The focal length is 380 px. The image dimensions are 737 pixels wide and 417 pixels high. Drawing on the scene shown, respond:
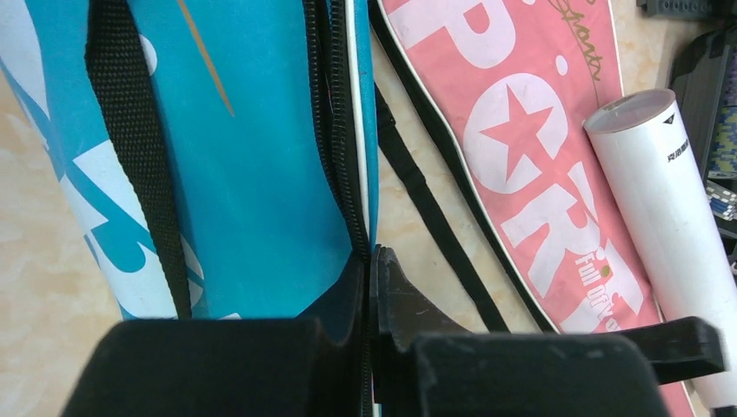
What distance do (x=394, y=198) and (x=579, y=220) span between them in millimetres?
177

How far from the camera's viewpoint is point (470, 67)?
292mm

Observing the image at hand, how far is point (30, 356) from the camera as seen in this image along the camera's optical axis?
21.9 cm

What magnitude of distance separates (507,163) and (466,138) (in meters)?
0.045

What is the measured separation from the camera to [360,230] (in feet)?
0.441

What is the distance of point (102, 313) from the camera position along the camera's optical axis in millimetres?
231

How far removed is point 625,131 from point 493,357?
0.335 metres

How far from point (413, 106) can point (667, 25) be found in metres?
0.342

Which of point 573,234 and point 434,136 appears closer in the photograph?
point 434,136

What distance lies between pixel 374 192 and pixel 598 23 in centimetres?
32.6

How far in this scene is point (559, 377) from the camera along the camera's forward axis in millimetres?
34

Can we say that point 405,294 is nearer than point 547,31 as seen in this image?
Yes

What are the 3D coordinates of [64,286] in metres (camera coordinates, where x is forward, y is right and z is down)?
(0.223, -0.187, 0.047)

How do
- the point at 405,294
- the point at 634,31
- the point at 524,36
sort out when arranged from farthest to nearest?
the point at 634,31 → the point at 524,36 → the point at 405,294

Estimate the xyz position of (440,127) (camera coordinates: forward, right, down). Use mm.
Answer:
(293, 51, -64)

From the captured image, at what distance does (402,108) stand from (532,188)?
0.132m

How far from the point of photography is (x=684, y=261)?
341mm

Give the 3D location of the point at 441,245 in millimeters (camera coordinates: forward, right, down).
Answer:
(318, 57, 31)

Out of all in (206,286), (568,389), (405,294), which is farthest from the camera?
(206,286)

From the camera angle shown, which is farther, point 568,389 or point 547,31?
point 547,31

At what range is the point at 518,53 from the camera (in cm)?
30.7

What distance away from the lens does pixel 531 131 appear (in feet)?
1.029

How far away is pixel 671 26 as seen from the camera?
16.52 inches
